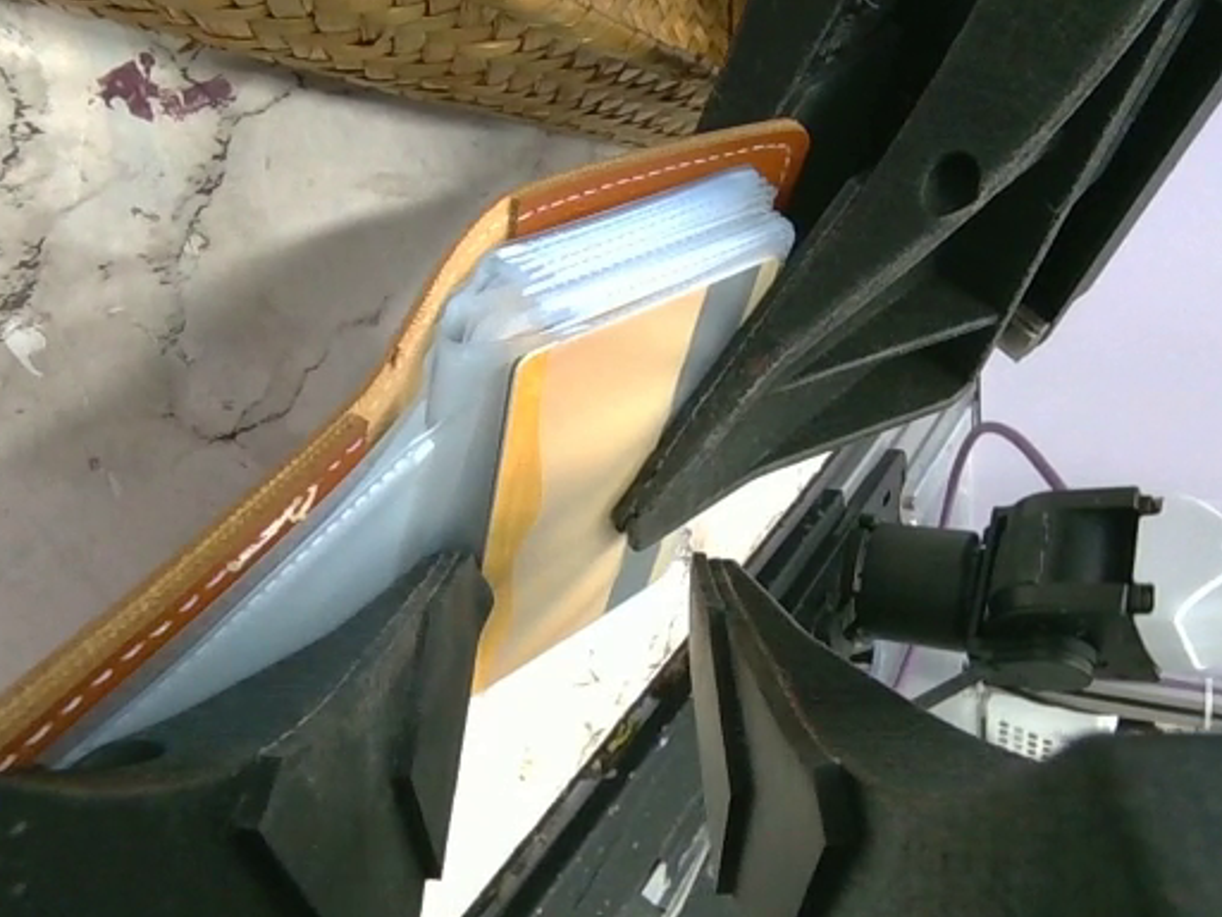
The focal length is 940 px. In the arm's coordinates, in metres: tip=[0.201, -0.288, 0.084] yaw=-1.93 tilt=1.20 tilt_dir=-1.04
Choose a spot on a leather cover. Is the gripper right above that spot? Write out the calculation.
Leather cover: pixel (10, 734)
Where the gripper would land: (529, 573)
Gap right in the picture ≈ -0.081 m
Gap up in the picture ≈ -0.001 m
Picture right, in the arm's axes = (cos(yaw), sin(yaw)) = (cos(-1.93), sin(-1.93)) = (-0.352, -0.936)
Picture up, in the arm's axes = (-sin(yaw), cos(yaw)) = (0.936, -0.352)
Move = gap right × picture right + gap up × picture up = -0.081 × (-0.352, -0.936) + (-0.001) × (0.936, -0.352) = (0.028, 0.076) m
New position = tip + move = (0.201, -0.288) + (0.028, 0.076) = (0.229, -0.212) m
Distance to move = √(0.028² + 0.076²) = 0.081 m
Lined up (within 0.02 m)? 0.081 ≥ 0.02, so no
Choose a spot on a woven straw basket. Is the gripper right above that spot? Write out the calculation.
Woven straw basket: pixel (562, 1)
Where the gripper would land: (529, 573)
Gap right in the picture ≈ 0.007 m
Gap up in the picture ≈ 0.093 m
Picture right, in the arm's axes = (cos(yaw), sin(yaw)) = (cos(-1.93), sin(-1.93)) = (-0.352, -0.936)
Picture up, in the arm's axes = (-sin(yaw), cos(yaw)) = (0.936, -0.352)
Move = gap right × picture right + gap up × picture up = 0.007 × (-0.352, -0.936) + 0.093 × (0.936, -0.352) = (0.085, -0.039) m
New position = tip + move = (0.201, -0.288) + (0.085, -0.039) = (0.286, -0.327) m
Distance to move = √(0.085² + (-0.039)²) = 0.094 m
Lined up (within 0.02 m)? 0.094 ≥ 0.02, so no
